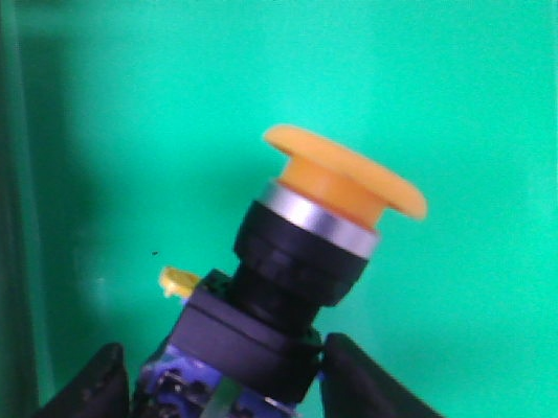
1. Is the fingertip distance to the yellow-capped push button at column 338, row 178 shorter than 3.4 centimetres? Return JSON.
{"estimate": false}
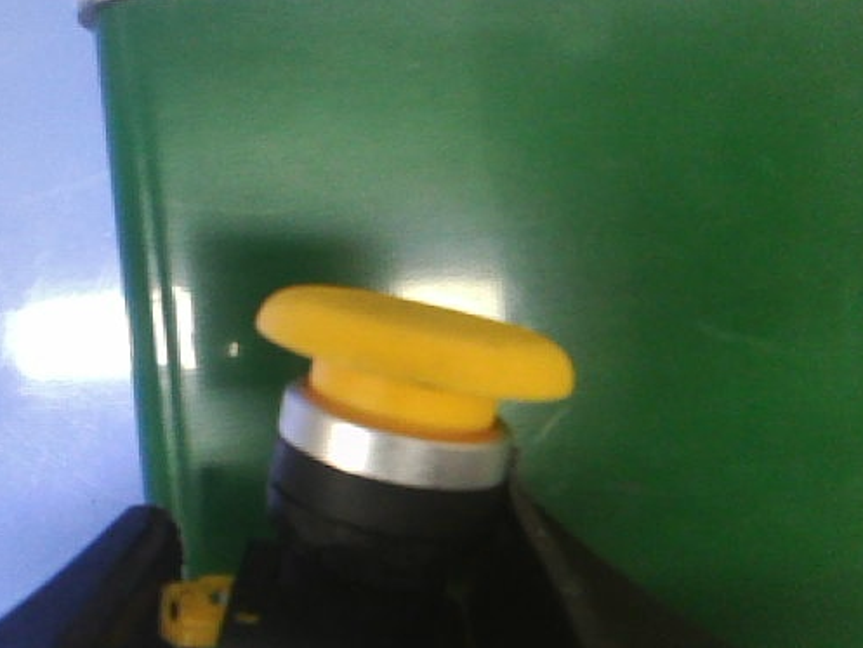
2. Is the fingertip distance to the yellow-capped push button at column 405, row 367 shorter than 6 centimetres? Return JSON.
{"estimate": true}
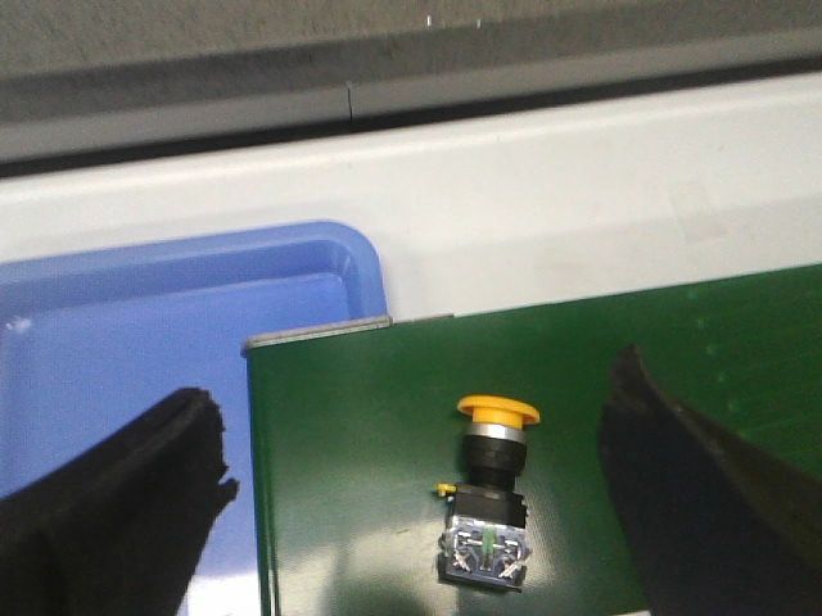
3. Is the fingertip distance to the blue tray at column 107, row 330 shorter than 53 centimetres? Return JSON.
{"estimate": true}
